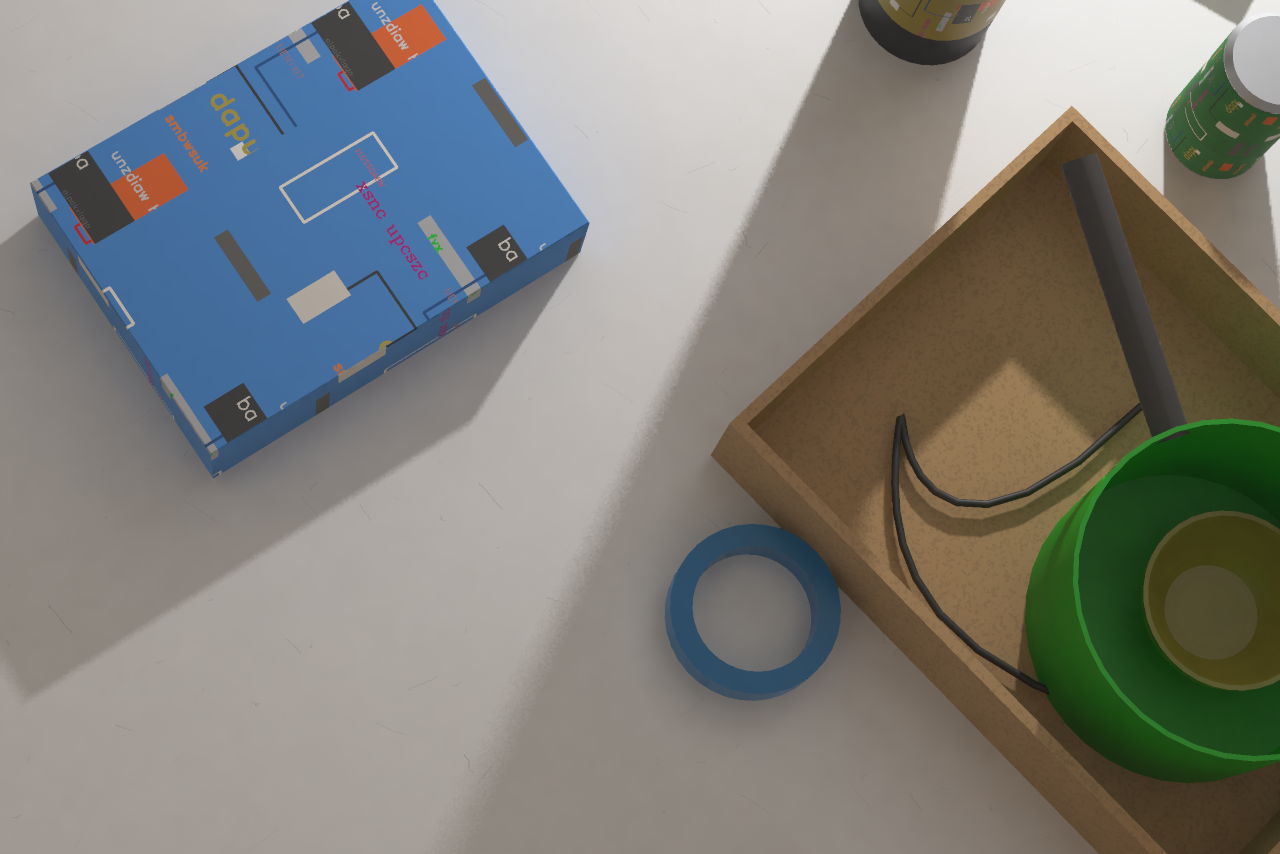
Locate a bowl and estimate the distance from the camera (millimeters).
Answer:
(1217,600), 1648 millimeters

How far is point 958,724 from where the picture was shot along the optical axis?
1619 millimetres

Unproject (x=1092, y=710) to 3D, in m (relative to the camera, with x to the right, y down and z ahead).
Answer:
(0.264, 0.165, 1.566)

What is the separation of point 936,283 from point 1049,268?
0.075 m

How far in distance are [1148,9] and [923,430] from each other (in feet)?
1.090

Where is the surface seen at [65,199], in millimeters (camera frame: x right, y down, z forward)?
(-336, -133, 1575)

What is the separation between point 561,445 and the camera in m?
1.633

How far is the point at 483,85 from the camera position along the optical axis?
1626 millimetres

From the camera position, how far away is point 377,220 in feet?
5.234

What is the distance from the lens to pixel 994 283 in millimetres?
1693

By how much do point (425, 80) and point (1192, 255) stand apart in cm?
48.1

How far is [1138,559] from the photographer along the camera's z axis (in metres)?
1.653

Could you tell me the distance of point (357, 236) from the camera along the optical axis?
5.220ft

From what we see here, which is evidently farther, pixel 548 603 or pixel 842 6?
pixel 842 6

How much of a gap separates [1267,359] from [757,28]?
383 millimetres

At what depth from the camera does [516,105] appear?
1.687 m

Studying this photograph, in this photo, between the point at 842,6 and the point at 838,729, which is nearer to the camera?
the point at 838,729

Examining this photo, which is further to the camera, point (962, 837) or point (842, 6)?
point (842, 6)
